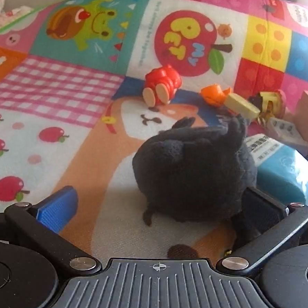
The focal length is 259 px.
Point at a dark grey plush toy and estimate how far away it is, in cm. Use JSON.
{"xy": [193, 170], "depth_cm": 16.5}
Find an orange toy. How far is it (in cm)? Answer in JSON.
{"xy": [212, 95], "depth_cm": 39.1}
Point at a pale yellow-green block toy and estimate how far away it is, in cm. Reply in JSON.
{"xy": [242, 105], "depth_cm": 36.5}
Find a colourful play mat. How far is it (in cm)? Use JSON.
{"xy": [36, 91], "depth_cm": 34.8}
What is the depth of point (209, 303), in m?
0.047
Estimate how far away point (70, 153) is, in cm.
23.6
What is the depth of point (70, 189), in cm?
12.7
